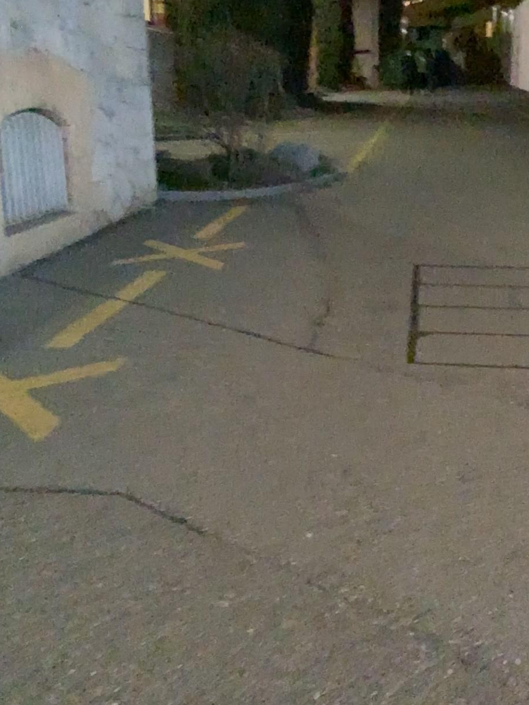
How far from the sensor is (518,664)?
2204 mm

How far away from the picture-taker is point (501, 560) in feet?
8.72

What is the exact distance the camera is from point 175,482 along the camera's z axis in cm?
318

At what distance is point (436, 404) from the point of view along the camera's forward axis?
12.5 feet

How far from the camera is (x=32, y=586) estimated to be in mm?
2582

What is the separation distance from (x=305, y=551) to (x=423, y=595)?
39 cm

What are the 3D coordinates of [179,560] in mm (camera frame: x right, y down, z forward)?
(-242, 599, 2698)

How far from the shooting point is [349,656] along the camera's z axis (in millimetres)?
2262

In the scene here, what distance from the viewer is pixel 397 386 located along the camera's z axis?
4.01 meters

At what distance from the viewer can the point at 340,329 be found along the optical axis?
4.80 metres

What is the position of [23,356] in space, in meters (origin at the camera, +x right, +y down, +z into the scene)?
(-1.15, 0.02, 4.46)

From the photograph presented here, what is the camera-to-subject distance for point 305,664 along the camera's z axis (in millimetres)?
2234

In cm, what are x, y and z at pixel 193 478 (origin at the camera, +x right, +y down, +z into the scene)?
(-24, 43, 321)
